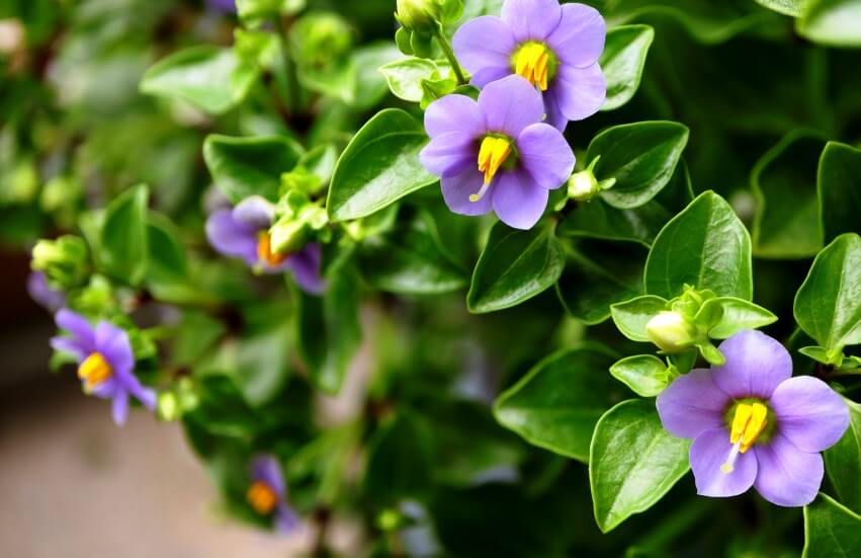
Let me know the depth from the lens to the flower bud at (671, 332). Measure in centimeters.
I'd estimate 28.2 cm.

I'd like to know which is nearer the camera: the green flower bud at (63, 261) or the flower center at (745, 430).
That would be the flower center.

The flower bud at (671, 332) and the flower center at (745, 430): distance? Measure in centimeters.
Just about 2.7 cm.

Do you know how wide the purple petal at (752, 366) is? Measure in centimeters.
It measures about 1.7 cm.

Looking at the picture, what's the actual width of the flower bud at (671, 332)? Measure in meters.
I'd say 0.011 m.

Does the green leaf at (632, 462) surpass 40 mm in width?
nope

